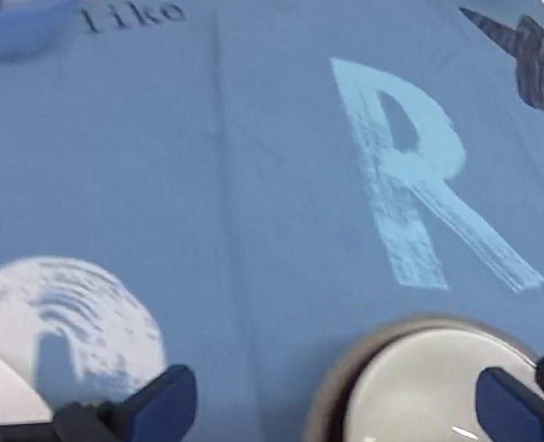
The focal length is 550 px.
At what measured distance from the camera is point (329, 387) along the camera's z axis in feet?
0.693

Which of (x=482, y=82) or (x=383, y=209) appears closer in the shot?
(x=383, y=209)

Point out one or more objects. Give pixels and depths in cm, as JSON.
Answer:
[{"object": "steel bowl", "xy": [319, 416], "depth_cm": 20.2}, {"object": "blue plastic bowl", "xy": [15, 0], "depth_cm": 35.7}]

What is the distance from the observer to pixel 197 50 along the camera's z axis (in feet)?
1.263

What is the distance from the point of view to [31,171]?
0.288 meters

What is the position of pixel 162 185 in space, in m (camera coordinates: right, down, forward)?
(-0.061, -0.020, 0.306)

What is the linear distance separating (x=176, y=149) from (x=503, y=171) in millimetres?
243

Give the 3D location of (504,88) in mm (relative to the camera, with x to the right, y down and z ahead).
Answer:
(214, -126, 476)

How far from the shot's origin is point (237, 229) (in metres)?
0.302

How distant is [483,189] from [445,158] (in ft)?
0.116

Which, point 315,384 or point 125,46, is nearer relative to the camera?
point 315,384

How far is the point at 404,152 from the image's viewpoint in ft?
1.233

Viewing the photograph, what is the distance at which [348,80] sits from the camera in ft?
1.340

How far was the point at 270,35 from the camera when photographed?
0.419 metres

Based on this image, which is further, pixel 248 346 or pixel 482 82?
pixel 482 82

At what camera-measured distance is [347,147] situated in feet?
1.190

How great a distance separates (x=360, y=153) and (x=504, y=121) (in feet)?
0.535

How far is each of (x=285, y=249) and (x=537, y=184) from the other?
0.226 metres
